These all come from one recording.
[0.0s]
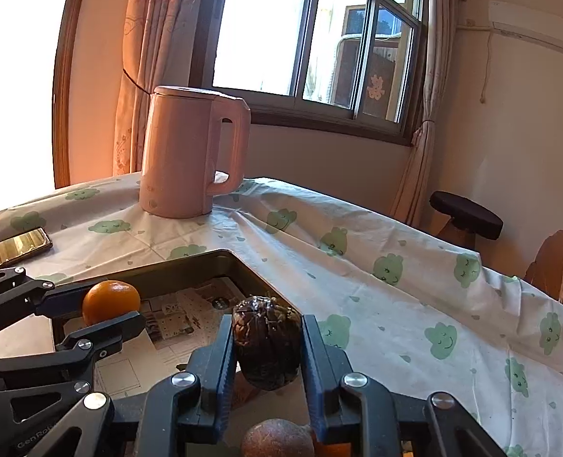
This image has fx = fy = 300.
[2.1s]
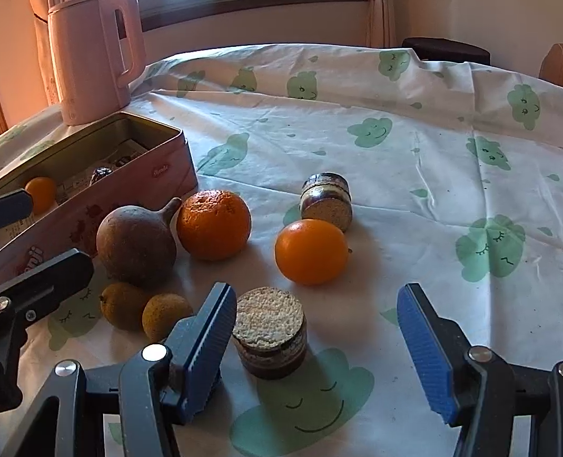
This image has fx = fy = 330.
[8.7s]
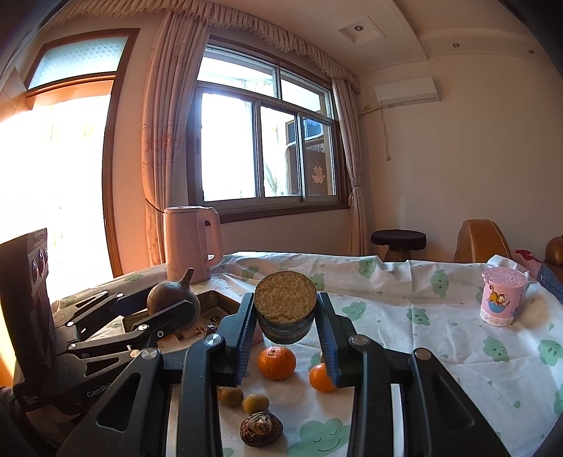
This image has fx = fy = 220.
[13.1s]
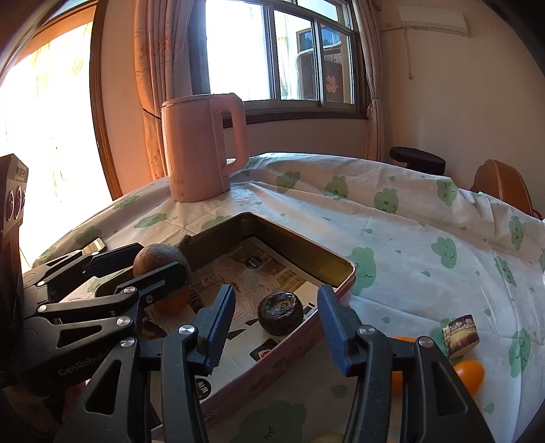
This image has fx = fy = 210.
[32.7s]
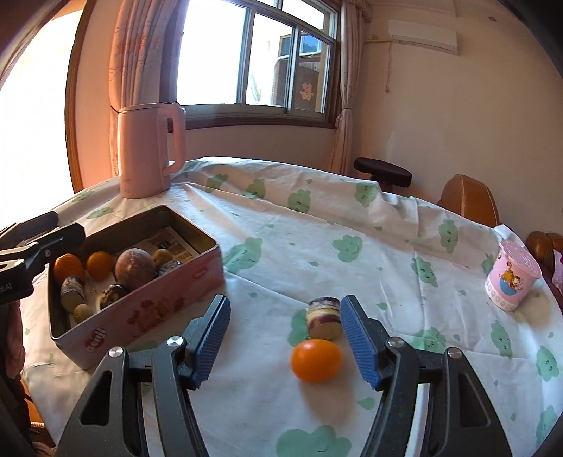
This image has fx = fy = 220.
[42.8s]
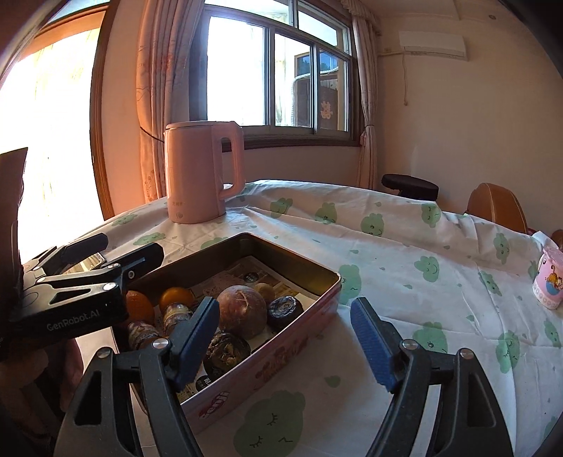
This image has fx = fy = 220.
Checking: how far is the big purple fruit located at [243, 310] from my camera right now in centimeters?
16.1 cm.
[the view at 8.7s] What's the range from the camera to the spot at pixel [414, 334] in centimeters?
27.1 cm from the camera.
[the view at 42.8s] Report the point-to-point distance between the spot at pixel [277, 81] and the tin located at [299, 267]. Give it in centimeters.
Around 162.7 cm, point to point.
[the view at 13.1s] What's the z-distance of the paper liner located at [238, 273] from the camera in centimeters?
The depth is 22.3 cm.
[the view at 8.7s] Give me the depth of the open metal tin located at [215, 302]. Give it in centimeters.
Around 40.8 cm.
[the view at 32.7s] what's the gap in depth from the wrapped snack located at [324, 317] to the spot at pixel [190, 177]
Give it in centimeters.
About 29.4 cm further away.
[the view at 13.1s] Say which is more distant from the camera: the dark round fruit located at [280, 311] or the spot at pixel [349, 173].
The farther one is the spot at pixel [349, 173].
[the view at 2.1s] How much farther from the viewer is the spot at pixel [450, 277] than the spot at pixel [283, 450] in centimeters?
Around 5.5 cm, I think.
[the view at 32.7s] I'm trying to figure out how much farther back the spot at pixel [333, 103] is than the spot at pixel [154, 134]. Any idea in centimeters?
Around 155.5 cm deeper.
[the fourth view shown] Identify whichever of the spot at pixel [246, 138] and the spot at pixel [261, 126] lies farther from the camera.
It would be the spot at pixel [261, 126].
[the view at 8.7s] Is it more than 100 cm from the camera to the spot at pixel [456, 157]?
yes
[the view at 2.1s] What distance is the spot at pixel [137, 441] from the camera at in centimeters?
About 4.8 cm from the camera.
